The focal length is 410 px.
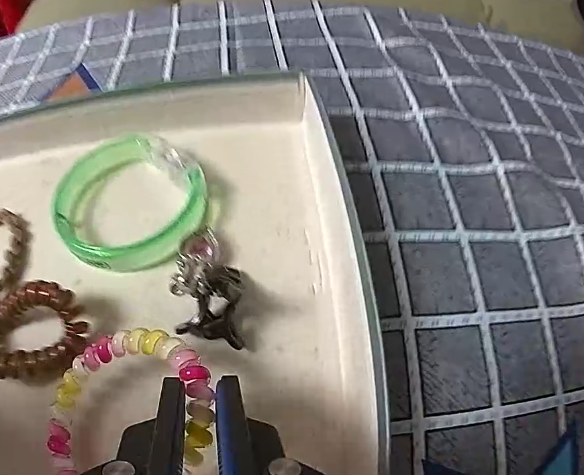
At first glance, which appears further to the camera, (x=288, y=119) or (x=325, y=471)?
(x=288, y=119)

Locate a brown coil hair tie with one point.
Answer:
(27, 333)

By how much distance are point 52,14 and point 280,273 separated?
55.7 centimetres

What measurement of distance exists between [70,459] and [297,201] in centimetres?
15.0

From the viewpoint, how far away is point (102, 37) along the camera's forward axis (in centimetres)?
29.3

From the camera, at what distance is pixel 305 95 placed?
0.682 ft

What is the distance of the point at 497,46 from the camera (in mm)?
311

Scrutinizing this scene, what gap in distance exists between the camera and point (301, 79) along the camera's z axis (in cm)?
20.3

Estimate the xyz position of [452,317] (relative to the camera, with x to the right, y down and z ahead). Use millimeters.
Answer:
(72, 33, 172)

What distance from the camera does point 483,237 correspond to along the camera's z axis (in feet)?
0.644

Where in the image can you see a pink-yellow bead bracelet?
(101,373)

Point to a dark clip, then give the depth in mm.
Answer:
(215, 306), 162 mm

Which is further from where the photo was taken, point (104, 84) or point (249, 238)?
point (104, 84)

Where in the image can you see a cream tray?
(342, 259)

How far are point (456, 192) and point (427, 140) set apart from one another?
0.038 metres

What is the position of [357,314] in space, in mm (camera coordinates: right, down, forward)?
(24, 27, 146)

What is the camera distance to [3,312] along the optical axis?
0.471 ft

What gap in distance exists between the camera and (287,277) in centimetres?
17.6

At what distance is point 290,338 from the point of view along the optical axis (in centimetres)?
16.1

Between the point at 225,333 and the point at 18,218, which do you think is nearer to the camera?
the point at 225,333

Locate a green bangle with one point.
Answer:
(134,246)

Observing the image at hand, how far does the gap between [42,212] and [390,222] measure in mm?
176
